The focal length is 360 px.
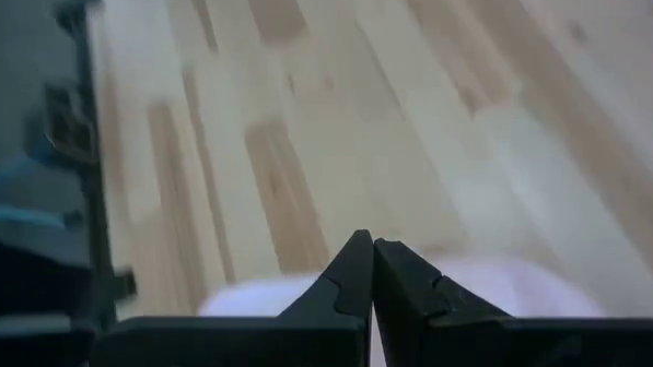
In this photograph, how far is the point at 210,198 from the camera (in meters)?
0.300

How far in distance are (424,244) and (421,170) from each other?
0.054 metres

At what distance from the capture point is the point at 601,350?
34 millimetres

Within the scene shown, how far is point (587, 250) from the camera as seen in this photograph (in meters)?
0.217

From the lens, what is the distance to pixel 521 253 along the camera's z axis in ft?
0.743

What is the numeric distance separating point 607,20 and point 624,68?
1.72 inches

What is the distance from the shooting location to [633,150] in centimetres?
22.8

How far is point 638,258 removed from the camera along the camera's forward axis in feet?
0.685

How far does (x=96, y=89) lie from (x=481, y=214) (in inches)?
15.69

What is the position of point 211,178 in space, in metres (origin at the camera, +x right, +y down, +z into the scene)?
(-0.099, -0.004, 0.306)

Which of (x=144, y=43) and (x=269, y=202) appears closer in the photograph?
(x=269, y=202)

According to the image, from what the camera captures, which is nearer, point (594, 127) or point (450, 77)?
point (594, 127)

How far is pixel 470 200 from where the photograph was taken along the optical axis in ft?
0.805

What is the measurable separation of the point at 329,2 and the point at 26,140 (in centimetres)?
29.4

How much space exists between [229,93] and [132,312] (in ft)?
0.670

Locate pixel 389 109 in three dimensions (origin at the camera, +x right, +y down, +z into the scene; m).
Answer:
(0.051, -0.059, 0.283)

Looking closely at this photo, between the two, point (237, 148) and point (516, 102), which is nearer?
point (516, 102)

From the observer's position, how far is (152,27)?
39.0cm

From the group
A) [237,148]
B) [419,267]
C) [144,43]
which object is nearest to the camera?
[419,267]

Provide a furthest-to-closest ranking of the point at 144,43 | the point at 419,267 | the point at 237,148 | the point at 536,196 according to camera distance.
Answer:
1. the point at 144,43
2. the point at 237,148
3. the point at 536,196
4. the point at 419,267

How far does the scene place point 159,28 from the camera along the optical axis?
1.267 feet

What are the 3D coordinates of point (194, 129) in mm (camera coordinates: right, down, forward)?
(-122, -50, 327)

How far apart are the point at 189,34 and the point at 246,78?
98 millimetres
